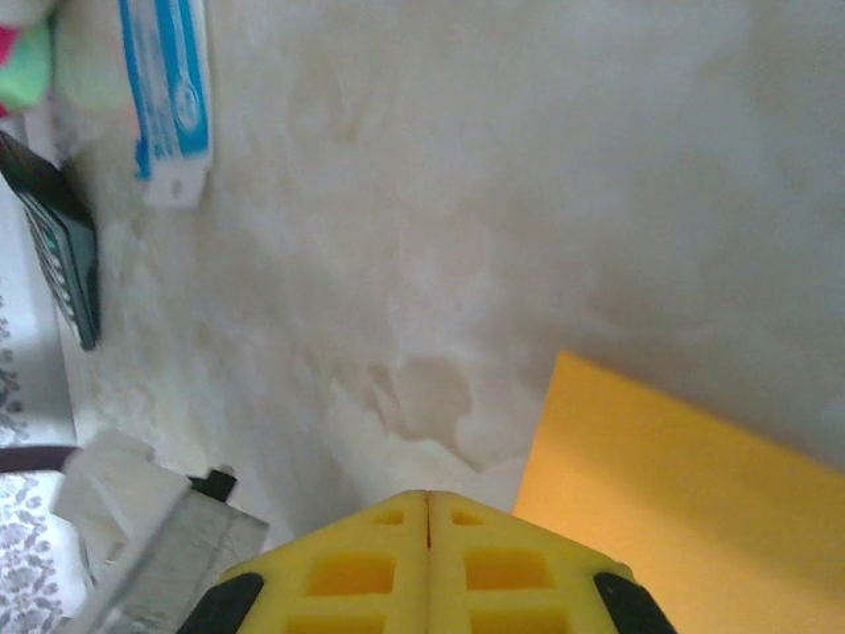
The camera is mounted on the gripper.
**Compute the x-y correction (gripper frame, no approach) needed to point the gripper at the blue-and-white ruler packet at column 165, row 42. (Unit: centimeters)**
10.5 to the left, 8.4 up

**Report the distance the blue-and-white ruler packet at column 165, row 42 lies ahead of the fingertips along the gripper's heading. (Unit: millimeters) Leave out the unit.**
170

